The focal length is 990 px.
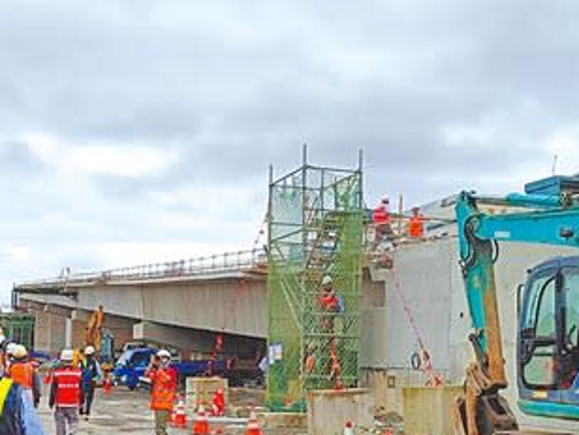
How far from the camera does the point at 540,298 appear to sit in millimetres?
12148

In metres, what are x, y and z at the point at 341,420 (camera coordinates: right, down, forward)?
(0.97, 3.79, 18.29)

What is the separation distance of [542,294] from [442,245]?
42.4ft

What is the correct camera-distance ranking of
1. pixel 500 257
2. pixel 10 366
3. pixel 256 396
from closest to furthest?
pixel 10 366 < pixel 500 257 < pixel 256 396

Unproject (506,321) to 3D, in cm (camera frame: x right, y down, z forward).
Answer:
(455, 218, 2093)

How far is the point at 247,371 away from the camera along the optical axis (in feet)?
148

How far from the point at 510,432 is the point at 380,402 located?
12.3 m

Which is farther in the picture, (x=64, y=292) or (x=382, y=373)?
(x=64, y=292)

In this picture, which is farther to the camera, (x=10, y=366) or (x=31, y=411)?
(x=10, y=366)

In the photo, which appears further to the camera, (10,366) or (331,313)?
(331,313)

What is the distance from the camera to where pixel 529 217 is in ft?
43.6

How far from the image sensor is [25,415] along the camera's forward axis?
4.94 m

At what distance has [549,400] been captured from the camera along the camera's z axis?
11.8 m

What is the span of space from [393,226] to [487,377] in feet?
53.5

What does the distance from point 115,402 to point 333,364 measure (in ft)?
37.4

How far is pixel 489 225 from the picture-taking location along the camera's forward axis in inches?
526

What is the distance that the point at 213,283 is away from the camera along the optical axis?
39.6m

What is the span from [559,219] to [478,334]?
184cm

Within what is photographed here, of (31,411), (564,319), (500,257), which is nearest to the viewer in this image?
(31,411)

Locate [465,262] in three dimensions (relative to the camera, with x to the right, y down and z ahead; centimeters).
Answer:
(242, 63, 1382)

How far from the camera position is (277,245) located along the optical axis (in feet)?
88.1

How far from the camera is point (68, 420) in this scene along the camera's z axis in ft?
54.7

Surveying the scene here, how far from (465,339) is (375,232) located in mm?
6733
